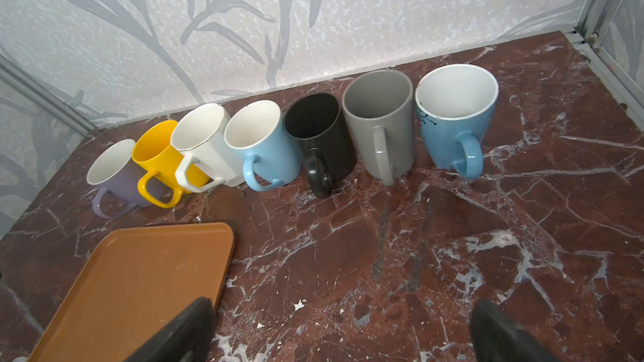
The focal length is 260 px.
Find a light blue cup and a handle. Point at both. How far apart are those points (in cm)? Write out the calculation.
Light blue cup: at (456, 94), depth ≈ 31.2 cm
Handle: at (102, 191), depth ≈ 41.2 cm
Offset in the image plane ≈ 52.9 cm
Depth offset = 41.2 − 31.2 = 10.0 cm
Straight-line distance = √(offset in the image plane² + depth offset²) = √(52.9² + 10.0²) = 53.8 cm
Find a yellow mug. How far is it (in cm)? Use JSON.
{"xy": [164, 158], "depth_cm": 38.7}
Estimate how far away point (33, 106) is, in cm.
66.0
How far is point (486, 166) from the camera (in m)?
0.331
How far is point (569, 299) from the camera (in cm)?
23.7
